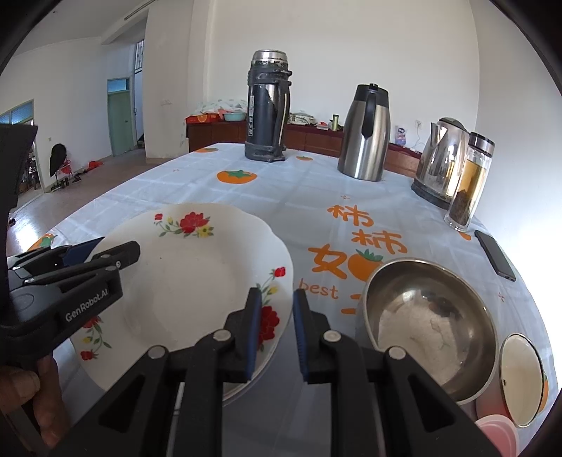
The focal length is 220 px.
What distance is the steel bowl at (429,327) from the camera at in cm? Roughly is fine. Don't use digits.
Thirteen centimetres.
